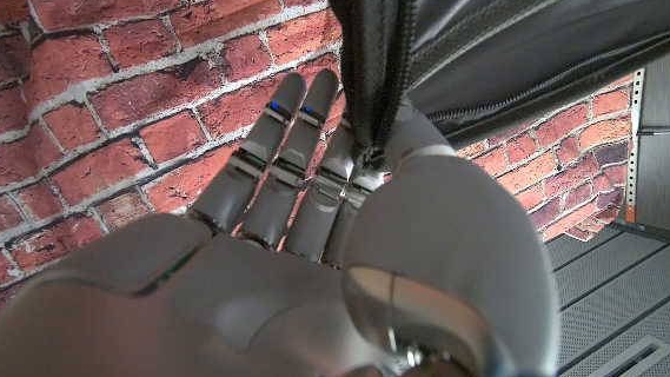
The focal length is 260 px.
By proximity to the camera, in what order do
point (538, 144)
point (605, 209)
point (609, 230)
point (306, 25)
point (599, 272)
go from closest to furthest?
point (306, 25)
point (538, 144)
point (605, 209)
point (599, 272)
point (609, 230)

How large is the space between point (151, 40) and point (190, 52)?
2.22 inches

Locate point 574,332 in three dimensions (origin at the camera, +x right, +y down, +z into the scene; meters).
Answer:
(1.138, 0.636, 1.265)

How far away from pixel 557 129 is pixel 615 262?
142.9cm

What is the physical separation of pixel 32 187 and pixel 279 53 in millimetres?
488

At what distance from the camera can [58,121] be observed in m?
0.40

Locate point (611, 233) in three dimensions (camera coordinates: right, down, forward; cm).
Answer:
(182.3, 27.7, 175.5)

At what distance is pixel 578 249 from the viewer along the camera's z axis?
170.8cm

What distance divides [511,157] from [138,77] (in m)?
0.83

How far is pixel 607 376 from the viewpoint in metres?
1.08

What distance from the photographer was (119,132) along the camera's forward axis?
40.3 cm

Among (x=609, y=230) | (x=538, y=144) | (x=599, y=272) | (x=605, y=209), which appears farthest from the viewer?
(x=609, y=230)

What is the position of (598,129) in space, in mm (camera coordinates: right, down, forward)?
(746, -155, 754)

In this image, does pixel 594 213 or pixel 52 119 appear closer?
pixel 52 119

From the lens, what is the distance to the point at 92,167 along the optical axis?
420mm

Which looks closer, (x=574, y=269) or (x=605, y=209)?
(x=605, y=209)

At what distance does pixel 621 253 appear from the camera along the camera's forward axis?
1.60m

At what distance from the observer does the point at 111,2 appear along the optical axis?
0.40 m

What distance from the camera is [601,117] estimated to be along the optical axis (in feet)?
2.45

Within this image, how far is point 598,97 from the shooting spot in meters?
0.73

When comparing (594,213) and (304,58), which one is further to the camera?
(594,213)

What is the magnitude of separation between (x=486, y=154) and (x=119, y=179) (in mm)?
785

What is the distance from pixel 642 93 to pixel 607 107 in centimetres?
100.6
